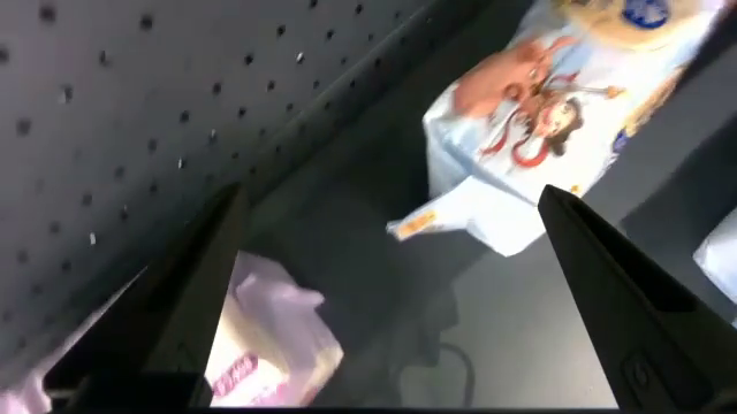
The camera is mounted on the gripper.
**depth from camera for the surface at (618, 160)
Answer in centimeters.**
25.2 centimeters

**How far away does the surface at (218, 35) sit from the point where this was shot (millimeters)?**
201 millimeters

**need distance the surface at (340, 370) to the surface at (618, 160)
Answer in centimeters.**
23.6 centimeters

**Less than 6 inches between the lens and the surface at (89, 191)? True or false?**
false

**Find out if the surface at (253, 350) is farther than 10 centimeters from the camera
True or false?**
true

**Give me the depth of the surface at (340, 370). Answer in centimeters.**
25.2 centimeters

